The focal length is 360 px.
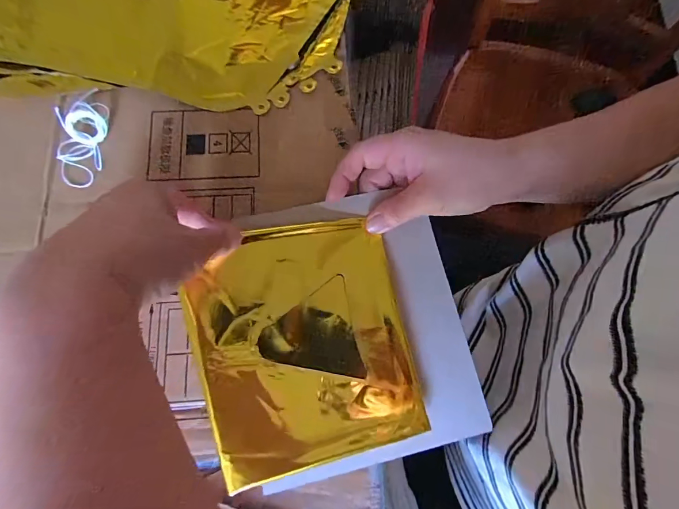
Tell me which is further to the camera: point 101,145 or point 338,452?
point 101,145

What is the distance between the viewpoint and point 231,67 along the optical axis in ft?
1.03

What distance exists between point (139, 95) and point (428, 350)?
1.040 ft

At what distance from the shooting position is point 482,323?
1.170ft

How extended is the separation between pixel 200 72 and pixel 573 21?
81.6 cm

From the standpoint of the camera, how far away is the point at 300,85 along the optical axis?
12.31 inches

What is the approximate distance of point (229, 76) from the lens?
0.31m

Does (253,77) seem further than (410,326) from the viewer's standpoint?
Yes

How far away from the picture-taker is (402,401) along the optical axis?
250 millimetres

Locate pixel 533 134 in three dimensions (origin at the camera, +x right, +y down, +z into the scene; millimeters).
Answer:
(145, -90, 268)

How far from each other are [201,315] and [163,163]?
0.13 metres

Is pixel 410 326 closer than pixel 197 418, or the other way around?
pixel 197 418

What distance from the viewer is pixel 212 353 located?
24.3 centimetres

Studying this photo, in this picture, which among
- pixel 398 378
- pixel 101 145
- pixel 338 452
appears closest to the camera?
pixel 338 452

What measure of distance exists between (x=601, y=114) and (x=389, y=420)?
0.28m

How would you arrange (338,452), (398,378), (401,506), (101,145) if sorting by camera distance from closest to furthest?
(338,452) < (398,378) < (101,145) < (401,506)

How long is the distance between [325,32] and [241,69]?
83 mm

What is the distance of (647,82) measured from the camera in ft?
2.47

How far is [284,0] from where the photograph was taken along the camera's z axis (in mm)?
330

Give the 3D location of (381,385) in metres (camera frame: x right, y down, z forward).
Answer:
(0.030, 0.093, 0.255)

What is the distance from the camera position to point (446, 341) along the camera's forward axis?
0.28m

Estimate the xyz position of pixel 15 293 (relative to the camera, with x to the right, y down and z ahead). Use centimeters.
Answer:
(-12.4, 1.5, 13.8)

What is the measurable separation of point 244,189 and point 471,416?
0.795ft
